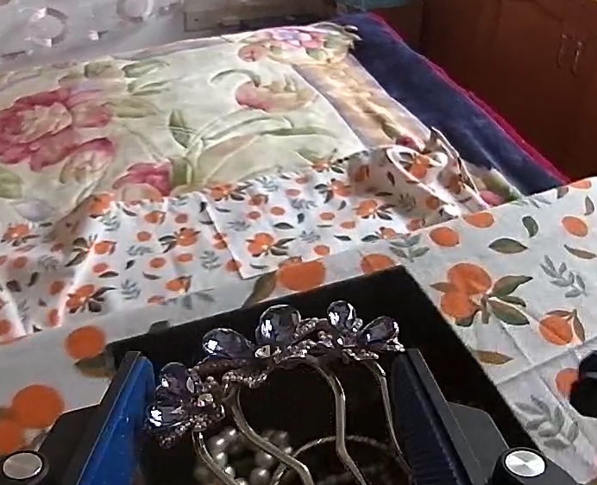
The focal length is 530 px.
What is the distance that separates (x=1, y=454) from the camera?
20.0 cm

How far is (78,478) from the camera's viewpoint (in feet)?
0.248

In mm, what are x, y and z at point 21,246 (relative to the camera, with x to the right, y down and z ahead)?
(-386, 7, 670)

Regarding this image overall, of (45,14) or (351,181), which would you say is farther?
(45,14)

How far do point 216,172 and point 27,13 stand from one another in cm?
134.4

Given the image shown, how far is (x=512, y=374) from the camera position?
0.823 feet

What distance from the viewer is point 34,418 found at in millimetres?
216

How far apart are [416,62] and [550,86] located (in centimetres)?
51.1

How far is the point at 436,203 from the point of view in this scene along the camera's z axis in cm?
74.8

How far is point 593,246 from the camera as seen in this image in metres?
0.328

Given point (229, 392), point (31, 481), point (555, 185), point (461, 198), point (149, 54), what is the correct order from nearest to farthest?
point (31, 481) → point (229, 392) → point (461, 198) → point (555, 185) → point (149, 54)

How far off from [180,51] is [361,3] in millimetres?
792

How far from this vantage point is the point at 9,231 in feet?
2.307

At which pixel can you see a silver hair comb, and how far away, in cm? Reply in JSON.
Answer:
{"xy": [281, 340], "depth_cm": 12.7}

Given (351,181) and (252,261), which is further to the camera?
(351,181)

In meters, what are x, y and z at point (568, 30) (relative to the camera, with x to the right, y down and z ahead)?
(0.764, -0.586, 1.268)

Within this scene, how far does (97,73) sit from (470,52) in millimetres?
1209

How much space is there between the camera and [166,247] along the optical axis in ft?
2.308

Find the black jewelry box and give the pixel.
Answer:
[405,306]
